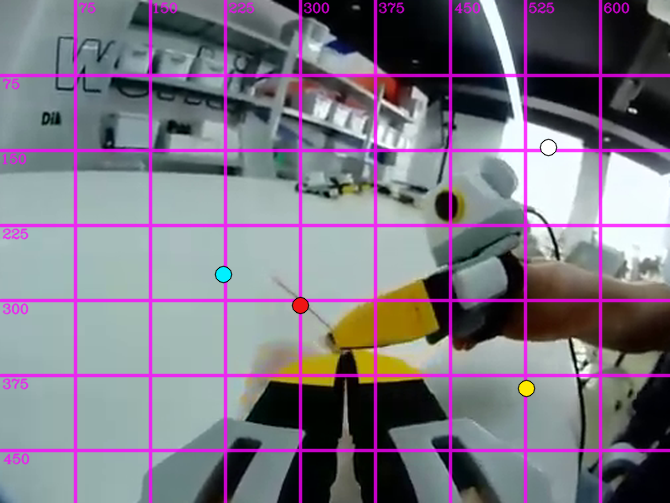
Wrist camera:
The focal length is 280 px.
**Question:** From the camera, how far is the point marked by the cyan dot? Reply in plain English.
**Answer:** It's roughly 0.33 m from the lens.

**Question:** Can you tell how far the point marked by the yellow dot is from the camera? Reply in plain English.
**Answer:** It's about 0.22 m away.

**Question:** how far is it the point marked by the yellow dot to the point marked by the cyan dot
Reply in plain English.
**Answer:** Estimated: 0.38 m.

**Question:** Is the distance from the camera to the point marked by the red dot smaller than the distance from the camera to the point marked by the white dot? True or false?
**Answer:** true

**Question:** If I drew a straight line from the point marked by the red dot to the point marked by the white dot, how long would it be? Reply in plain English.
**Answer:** Roughly 5.69 m.

